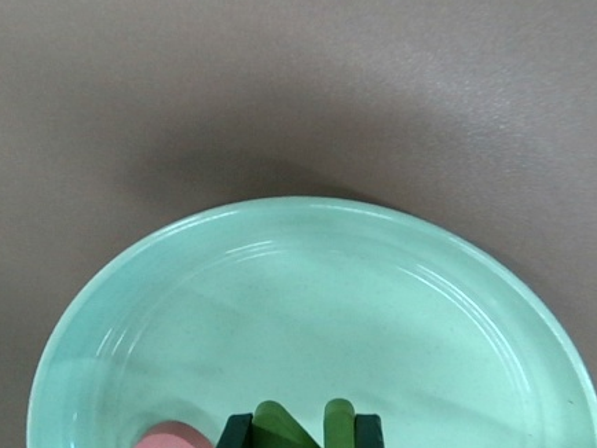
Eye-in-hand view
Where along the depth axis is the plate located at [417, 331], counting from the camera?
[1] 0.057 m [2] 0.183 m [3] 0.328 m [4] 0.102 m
2
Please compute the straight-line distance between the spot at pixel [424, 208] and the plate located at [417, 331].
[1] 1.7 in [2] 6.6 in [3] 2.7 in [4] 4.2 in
1
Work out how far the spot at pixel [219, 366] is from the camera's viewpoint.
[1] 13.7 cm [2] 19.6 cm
2
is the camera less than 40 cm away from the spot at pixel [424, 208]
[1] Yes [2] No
1
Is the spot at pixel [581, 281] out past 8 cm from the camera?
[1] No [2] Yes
2
